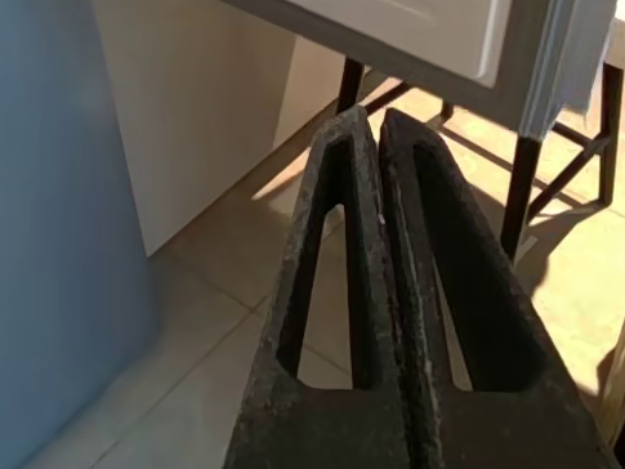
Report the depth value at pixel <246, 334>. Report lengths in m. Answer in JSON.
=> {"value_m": 1.41}
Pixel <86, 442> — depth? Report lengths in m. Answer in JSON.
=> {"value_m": 1.28}
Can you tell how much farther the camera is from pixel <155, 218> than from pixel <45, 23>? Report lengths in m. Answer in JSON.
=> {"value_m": 0.47}
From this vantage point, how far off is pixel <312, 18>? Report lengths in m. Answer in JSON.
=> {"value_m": 0.57}
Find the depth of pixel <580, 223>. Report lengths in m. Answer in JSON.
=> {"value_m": 1.58}
